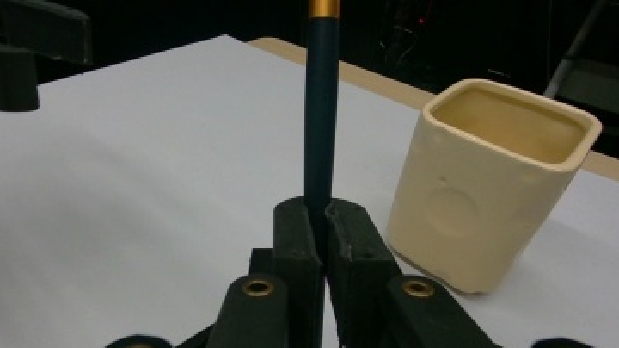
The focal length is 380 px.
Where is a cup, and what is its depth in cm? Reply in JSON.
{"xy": [447, 223], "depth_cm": 22.2}
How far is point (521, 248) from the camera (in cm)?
21.1
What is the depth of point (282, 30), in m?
1.53
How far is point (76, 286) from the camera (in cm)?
24.5
